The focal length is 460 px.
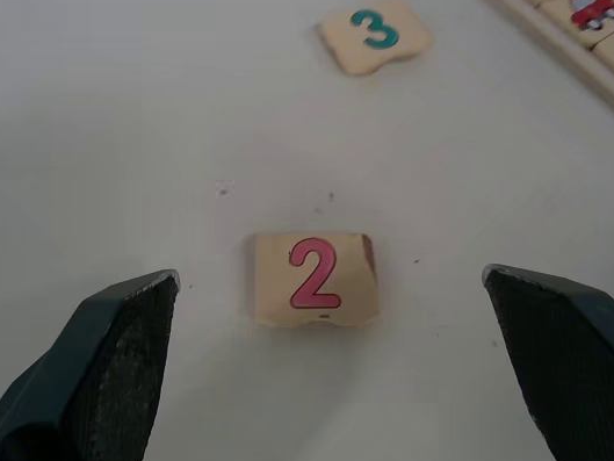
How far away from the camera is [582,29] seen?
18.0 centimetres

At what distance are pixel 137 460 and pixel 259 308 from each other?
51 millimetres

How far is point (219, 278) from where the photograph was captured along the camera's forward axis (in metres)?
0.12

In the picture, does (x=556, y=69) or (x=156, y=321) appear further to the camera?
(x=556, y=69)

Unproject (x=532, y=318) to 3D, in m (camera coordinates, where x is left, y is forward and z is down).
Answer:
(-0.041, 0.084, 0.016)

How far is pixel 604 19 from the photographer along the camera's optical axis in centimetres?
18.4

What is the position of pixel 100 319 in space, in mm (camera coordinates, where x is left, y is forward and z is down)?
(31, 68, 14)

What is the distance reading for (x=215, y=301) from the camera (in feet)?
0.39

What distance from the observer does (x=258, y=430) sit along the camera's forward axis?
4.25 inches

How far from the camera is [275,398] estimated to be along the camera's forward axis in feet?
0.37

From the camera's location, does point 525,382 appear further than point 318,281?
No

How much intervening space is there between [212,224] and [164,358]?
0.05m

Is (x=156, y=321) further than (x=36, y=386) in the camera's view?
Yes

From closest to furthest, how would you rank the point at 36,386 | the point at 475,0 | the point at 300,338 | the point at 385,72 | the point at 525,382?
the point at 36,386 < the point at 525,382 < the point at 300,338 < the point at 385,72 < the point at 475,0

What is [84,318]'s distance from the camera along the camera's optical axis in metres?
0.07

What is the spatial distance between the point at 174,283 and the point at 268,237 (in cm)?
3.4

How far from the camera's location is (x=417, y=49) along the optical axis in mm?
167

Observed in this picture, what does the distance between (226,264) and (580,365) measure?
0.277ft

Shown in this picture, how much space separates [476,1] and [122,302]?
18.1cm

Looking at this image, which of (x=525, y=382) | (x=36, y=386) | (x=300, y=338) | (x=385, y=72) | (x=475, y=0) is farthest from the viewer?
(x=475, y=0)

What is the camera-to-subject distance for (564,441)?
7.2cm

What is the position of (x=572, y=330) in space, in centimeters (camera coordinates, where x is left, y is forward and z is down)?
(-4.2, 7.3, 1.6)

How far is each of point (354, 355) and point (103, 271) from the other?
70 millimetres
